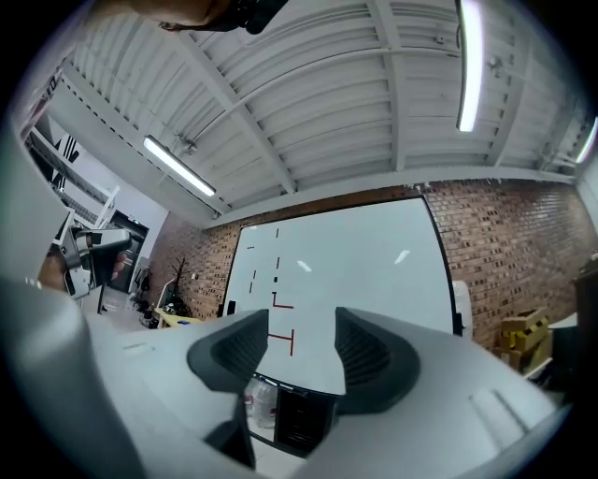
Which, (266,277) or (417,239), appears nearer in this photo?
(417,239)

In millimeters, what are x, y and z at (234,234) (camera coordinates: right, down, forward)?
(-1100, -78, 2254)

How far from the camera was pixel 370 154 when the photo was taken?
1553mm

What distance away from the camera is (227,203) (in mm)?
2698

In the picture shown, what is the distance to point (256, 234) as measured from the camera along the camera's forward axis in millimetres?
939

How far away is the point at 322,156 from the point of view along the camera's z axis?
1666mm

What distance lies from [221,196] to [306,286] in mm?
2677

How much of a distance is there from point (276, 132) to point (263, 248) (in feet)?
4.673

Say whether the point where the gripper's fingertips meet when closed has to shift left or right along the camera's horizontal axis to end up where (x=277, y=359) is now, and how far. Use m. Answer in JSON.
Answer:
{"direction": "left", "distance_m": 0.096}

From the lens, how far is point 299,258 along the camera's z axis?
0.721 m

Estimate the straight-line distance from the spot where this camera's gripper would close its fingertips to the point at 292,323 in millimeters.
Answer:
585

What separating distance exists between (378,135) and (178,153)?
103.64 inches

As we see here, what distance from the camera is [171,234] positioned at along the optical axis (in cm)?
403.3

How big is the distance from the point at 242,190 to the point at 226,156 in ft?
2.334

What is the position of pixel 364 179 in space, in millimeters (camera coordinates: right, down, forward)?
(848, -773, 1648)

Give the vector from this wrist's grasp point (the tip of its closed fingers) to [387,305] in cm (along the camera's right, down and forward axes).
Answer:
(34.9, 20.5, 36.0)

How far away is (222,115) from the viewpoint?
1054 mm

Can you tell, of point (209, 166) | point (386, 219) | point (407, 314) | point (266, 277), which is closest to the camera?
point (407, 314)

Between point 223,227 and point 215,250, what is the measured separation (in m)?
0.461

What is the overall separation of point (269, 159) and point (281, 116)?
52.0cm

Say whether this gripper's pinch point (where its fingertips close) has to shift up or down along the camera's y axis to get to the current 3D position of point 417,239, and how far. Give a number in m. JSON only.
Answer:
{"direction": "up", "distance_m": 0.053}

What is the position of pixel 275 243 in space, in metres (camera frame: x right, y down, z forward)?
(-0.144, 0.028, 0.834)

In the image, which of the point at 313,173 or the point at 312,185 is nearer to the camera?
the point at 313,173

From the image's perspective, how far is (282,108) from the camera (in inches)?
46.16

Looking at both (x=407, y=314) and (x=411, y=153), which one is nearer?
(x=407, y=314)

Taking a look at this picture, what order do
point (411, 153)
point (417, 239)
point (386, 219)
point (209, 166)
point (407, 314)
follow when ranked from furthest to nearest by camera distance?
point (209, 166) > point (411, 153) > point (386, 219) > point (417, 239) > point (407, 314)

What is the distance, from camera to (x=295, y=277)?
0.685 m
